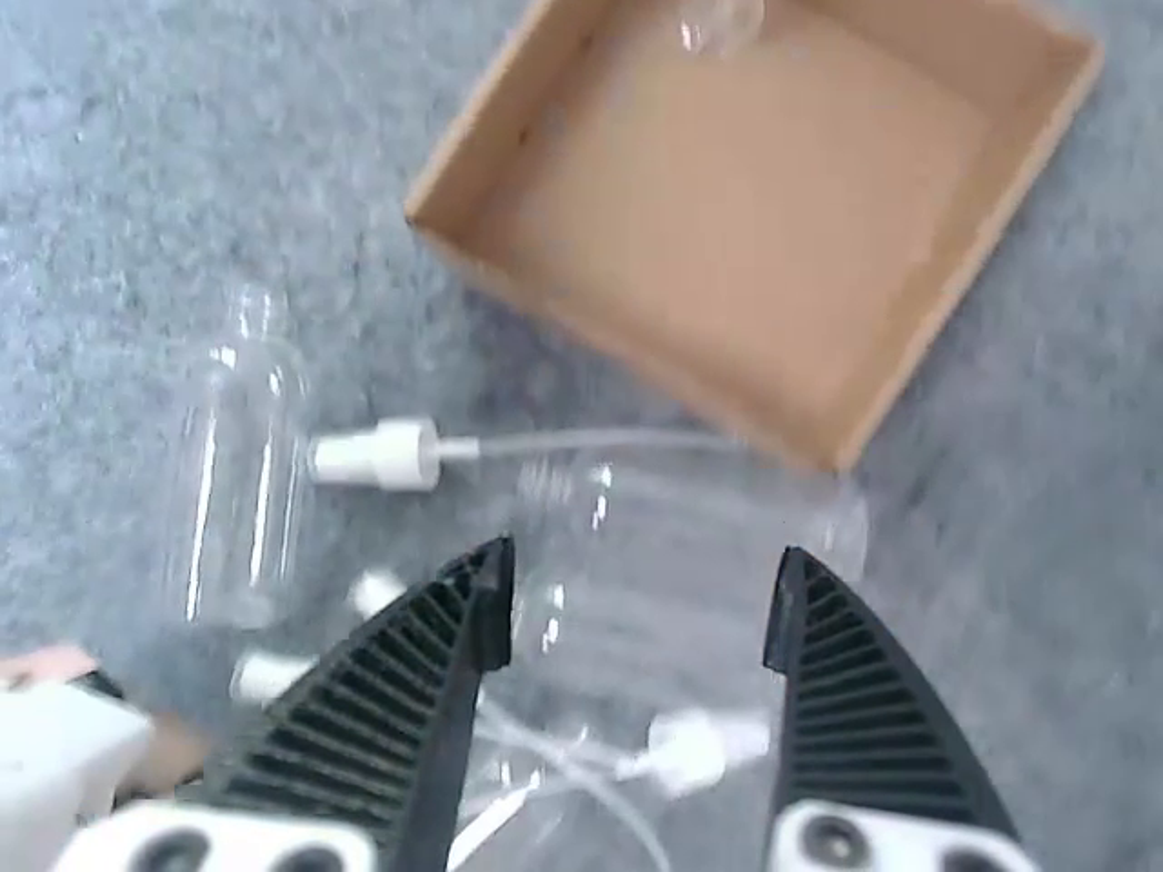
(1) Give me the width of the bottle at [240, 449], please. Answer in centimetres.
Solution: 4.9 cm.
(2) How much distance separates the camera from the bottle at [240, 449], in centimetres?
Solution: 30.9 cm.
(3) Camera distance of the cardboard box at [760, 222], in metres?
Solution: 0.296 m.
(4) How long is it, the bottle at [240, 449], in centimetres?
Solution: 12.8 cm.
